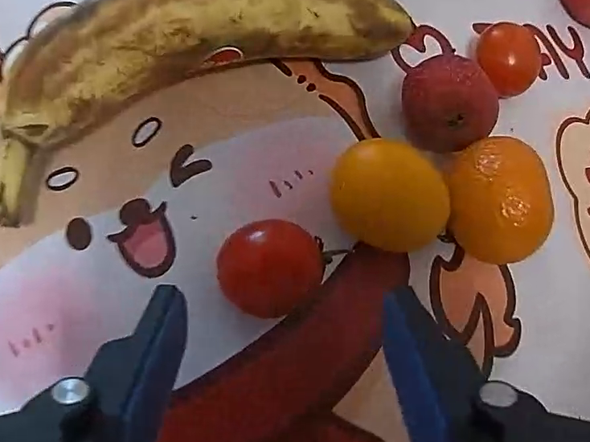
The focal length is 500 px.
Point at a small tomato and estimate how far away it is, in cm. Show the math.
Location: (271, 268)
Endpoints: (217, 280), (323, 257)
Size in the image = √((323 - 217)² + (280 - 257)²) = 108 px
Actual size ≈ 2.9 cm
Depth = focal length · actual size / size in the image = 500 · 2.9 / 108 = 13.4 cm
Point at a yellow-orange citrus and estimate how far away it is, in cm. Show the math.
Location: (388, 194)
Endpoints: (330, 173), (449, 216)
Size in the image = √((449 - 330)² + (216 - 173)²) = 127 px
Actual size ≈ 3.7 cm
Depth = focal length · actual size / size in the image = 500 · 3.7 / 127 = 14.6 cm
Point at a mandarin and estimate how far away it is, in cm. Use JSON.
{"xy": [501, 196], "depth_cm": 13.2}
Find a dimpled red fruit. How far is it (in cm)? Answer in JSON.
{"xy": [449, 103], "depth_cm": 15.0}
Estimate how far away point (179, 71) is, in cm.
15.4
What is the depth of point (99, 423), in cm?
7.0
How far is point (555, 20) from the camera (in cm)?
21.6
